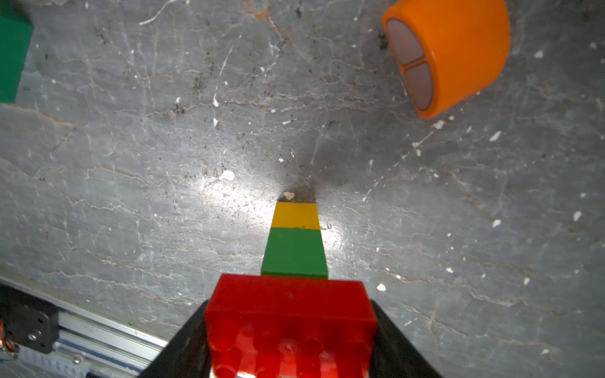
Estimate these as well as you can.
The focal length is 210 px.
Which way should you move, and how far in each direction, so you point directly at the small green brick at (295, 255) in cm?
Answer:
Right: 0.1 centimetres / up: 1.0 centimetres.
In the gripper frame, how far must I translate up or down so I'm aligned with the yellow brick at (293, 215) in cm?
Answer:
Up: 0.7 centimetres.
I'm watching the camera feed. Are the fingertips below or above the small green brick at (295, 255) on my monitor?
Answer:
Below.
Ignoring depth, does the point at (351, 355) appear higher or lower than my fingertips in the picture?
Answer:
Lower.
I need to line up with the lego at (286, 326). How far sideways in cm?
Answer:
Left: 0.2 centimetres.
